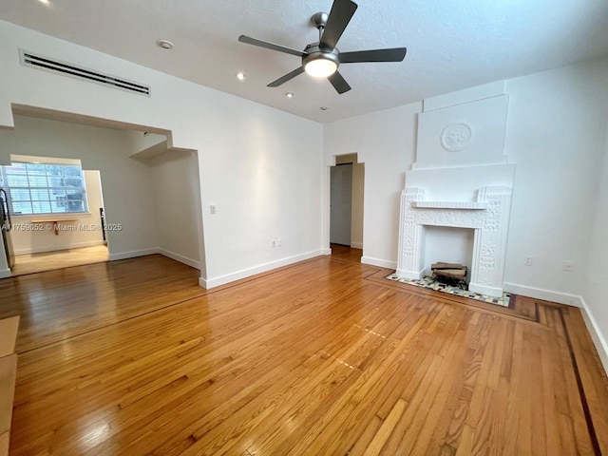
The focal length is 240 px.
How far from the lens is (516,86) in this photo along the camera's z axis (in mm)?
3061

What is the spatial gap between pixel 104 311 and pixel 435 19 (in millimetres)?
4622

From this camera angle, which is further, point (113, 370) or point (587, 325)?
point (587, 325)

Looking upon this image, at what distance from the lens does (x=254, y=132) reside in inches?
156

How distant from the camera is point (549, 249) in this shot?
3020 mm

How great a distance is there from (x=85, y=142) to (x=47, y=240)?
10.1 ft

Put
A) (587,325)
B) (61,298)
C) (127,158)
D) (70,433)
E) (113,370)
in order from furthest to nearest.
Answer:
(127,158) → (61,298) → (587,325) → (113,370) → (70,433)

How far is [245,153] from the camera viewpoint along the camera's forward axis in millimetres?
3875

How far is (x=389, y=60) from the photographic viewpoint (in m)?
2.03

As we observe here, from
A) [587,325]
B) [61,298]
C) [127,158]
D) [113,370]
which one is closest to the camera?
[113,370]

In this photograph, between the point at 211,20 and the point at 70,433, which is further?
the point at 211,20

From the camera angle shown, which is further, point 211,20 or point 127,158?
point 127,158

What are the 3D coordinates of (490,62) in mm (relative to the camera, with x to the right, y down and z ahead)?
(2079, -1846, 2686)

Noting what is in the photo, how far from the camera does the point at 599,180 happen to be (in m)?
2.69

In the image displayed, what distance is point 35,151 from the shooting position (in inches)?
180

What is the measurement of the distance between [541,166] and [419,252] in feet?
5.93

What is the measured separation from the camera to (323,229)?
5.50 m

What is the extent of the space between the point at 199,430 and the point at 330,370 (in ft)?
3.18

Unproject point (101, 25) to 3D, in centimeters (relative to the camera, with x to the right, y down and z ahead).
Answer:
(-177, -177, 210)

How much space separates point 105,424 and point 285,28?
127 inches

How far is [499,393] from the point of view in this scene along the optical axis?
66.2 inches

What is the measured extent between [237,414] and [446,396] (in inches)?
55.3

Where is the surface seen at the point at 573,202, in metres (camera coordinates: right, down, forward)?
(3.18, -0.30, 2.85)
